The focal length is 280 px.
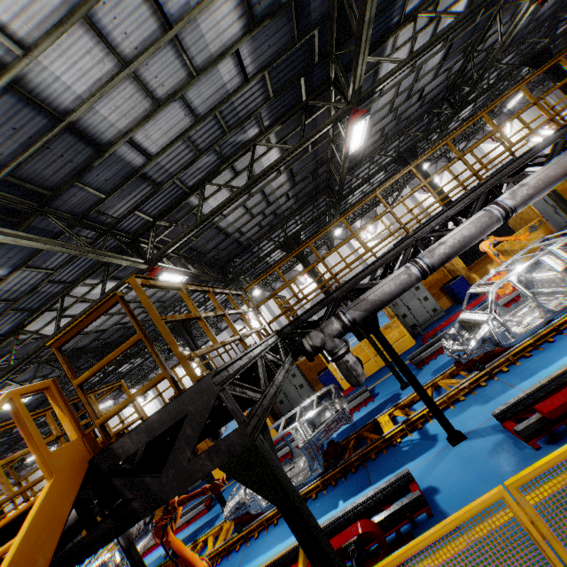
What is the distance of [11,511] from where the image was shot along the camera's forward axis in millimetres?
7566

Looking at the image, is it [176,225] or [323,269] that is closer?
[176,225]

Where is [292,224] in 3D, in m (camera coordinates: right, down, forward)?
(0.58, -3.68, 17.72)

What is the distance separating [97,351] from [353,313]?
1481 centimetres

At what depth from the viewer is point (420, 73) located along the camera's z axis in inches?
446

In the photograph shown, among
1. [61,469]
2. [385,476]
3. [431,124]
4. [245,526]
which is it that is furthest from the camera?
[431,124]

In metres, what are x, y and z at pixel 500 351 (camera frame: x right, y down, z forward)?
(5.76, 1.79, 7.50)

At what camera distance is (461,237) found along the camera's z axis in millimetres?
5898

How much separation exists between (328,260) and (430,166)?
14.4 metres

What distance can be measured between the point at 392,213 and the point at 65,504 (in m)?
7.17

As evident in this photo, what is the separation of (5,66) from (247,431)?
18.7ft

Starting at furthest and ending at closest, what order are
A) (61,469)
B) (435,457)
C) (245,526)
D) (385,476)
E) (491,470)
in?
(245,526) > (385,476) > (435,457) > (491,470) > (61,469)

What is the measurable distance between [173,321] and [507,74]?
20.6 metres

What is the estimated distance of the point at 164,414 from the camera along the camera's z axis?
115 inches

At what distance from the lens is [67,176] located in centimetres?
578

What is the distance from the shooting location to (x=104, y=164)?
605 cm

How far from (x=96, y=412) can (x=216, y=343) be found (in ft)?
4.90

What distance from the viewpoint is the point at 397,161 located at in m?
15.2

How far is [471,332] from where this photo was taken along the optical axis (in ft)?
27.6

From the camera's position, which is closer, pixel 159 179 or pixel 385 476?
pixel 385 476

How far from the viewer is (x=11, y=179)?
507cm

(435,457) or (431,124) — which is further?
(431,124)

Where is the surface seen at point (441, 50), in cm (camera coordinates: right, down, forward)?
(594, -874, 1066)
